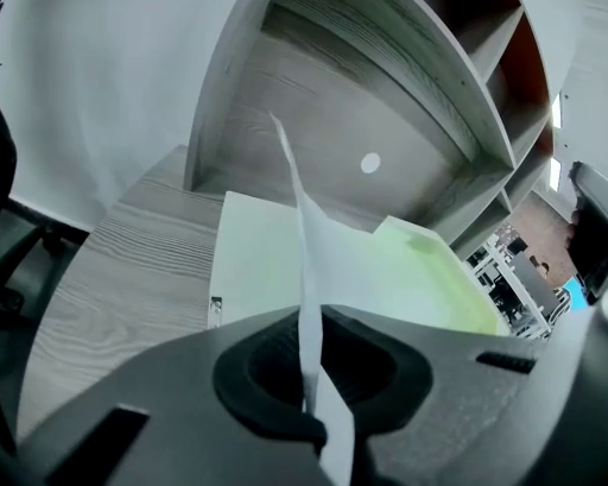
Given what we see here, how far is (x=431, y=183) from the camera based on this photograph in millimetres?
420

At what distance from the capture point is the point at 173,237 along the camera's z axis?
0.202 metres

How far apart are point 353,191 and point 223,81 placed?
34.3 centimetres

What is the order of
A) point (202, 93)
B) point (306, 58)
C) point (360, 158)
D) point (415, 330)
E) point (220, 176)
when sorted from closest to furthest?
point (415, 330) → point (202, 93) → point (306, 58) → point (220, 176) → point (360, 158)

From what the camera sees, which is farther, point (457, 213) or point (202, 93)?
point (457, 213)

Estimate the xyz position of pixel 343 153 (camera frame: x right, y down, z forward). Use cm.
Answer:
(8.1, -18.2, 33.2)

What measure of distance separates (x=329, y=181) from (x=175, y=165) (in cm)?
30.4

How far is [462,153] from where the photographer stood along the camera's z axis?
348 millimetres

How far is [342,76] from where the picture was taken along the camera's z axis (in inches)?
8.58

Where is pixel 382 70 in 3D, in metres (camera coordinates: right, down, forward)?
(0.133, -0.294, 0.207)

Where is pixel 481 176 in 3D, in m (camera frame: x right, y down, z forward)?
(0.489, -0.170, 0.339)

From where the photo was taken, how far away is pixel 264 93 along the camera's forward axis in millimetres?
229

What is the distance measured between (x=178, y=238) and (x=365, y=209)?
0.419 meters

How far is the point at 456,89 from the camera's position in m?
0.209

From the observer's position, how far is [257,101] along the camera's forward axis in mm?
238

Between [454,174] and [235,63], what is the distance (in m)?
0.587

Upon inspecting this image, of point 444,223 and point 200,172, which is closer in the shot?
point 200,172

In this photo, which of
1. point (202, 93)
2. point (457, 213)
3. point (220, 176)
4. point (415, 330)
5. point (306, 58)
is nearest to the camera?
point (415, 330)

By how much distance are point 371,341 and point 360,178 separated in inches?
15.00

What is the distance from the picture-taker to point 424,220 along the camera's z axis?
0.507 meters

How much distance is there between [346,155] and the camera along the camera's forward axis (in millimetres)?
334

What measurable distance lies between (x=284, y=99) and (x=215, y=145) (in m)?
0.140

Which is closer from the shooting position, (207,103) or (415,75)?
(207,103)
